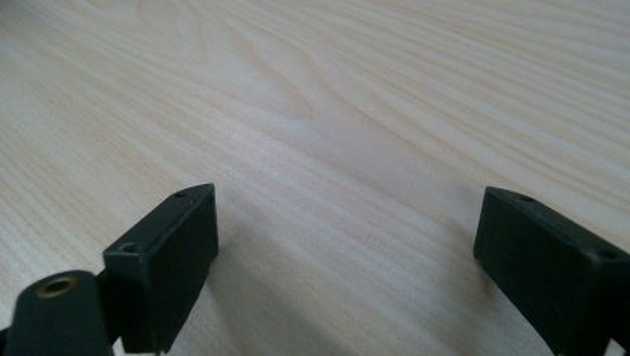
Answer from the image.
Give me the range from the camera to the spot at (504, 335).

Looks like 3.5 inches.

Can you tell me which is farther away, the spot at (297, 214) or the spot at (247, 55)?

The spot at (247, 55) is more distant.

ok so the spot at (431, 178) and the spot at (410, 310), which one is further away from the camera in this shot

The spot at (431, 178) is farther.

What's the range from the camera to the spot at (100, 261)?

About 3.9 inches from the camera.

What distance separates the spot at (615, 195) from the camera?

I'd say 4.4 inches.

